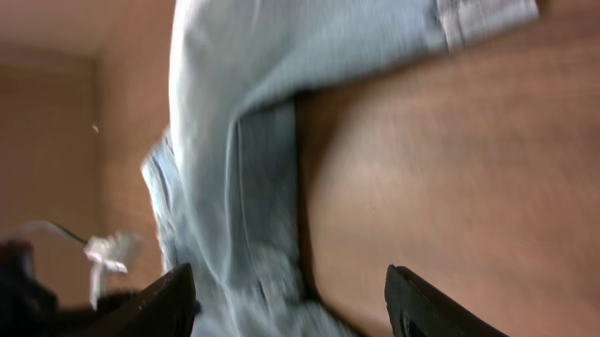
farther one between the spot at pixel 152,52 and the spot at pixel 307,207	the spot at pixel 152,52
the spot at pixel 393,43 depth from viewpoint	6 inches
nearer of the spot at pixel 80,54 and the spot at pixel 592,241	the spot at pixel 592,241
